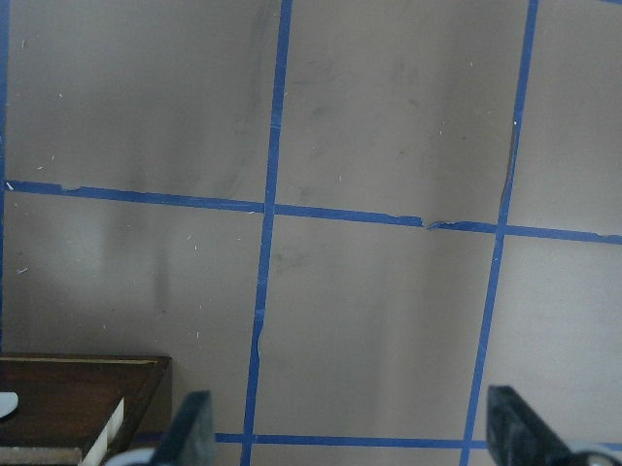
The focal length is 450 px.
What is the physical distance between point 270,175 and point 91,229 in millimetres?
174

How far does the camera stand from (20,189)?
16.04 inches

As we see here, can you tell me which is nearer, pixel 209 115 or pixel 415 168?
pixel 209 115

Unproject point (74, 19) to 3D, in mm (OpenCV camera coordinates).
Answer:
(-208, -188, 392)

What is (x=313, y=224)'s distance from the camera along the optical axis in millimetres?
441

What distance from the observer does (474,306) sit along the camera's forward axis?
0.471m

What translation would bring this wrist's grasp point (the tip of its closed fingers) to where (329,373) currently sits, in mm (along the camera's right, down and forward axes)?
(6, 85, 304)

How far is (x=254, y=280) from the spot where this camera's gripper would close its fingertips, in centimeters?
29.1

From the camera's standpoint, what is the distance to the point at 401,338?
0.467m

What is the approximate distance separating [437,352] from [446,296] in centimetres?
6.1

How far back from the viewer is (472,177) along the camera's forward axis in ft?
1.480

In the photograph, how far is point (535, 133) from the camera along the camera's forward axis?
1.481 ft

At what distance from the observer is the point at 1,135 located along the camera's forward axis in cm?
39.9

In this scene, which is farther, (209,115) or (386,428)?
(386,428)

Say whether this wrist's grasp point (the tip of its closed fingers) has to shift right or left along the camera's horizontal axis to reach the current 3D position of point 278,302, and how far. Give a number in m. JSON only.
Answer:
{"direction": "left", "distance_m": 0.046}

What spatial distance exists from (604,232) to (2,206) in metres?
0.595

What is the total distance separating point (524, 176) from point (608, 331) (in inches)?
7.98

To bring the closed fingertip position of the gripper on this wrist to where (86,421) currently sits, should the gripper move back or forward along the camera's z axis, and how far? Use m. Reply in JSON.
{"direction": "forward", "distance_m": 0.164}

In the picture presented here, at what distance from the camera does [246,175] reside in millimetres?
427

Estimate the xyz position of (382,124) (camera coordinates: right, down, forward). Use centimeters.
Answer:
(6.7, -10.6, 43.4)

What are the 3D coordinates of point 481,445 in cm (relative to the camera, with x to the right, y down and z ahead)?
(18.6, 23.2, 49.5)

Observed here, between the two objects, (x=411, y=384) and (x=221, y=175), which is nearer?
(x=221, y=175)

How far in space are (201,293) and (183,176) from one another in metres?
0.114

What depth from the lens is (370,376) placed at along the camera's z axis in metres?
0.470

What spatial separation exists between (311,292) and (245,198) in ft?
0.373
